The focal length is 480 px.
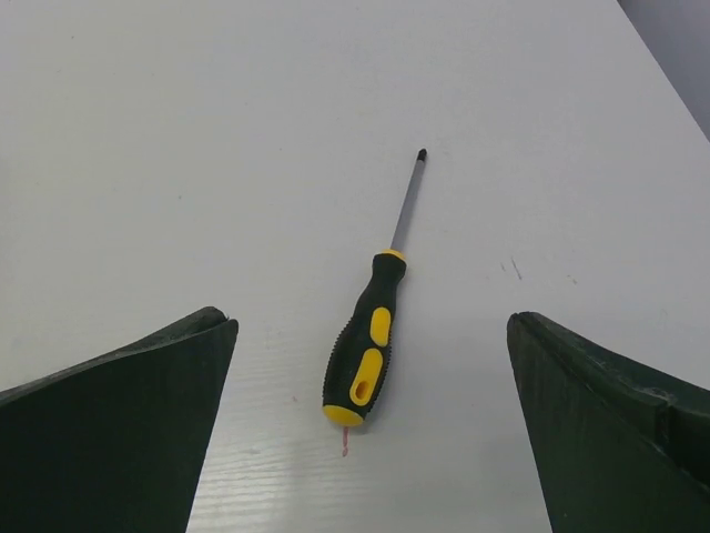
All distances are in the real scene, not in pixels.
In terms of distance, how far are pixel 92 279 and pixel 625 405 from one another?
286 mm

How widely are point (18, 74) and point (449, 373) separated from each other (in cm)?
38.8

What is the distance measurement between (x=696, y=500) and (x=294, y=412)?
0.204 metres

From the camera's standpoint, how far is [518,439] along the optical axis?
0.240 metres

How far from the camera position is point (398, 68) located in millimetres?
394

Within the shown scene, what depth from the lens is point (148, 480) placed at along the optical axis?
0.098m

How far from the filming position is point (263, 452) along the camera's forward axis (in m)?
0.235

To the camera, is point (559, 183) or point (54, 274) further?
point (559, 183)

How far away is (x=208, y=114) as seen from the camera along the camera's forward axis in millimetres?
358

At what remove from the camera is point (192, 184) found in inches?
12.69

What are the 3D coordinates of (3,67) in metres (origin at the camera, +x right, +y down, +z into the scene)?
(-0.270, -0.154, 0.377)

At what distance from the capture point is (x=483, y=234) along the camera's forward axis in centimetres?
30.5

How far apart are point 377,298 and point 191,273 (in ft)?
0.371

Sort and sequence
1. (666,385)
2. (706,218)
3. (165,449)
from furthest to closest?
(706,218) > (165,449) > (666,385)

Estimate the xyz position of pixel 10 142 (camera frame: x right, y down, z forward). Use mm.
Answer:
(-237, -85, 338)

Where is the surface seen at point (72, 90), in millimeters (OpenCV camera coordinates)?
(-212, -132, 366)

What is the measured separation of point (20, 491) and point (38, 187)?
0.312 m

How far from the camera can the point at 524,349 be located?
134mm

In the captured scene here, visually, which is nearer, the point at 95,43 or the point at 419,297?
the point at 419,297

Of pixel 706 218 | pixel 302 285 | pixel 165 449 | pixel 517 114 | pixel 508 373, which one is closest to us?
pixel 165 449

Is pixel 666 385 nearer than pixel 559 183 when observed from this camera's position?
Yes

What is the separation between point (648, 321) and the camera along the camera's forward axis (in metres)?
0.273

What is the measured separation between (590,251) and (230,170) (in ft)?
0.804
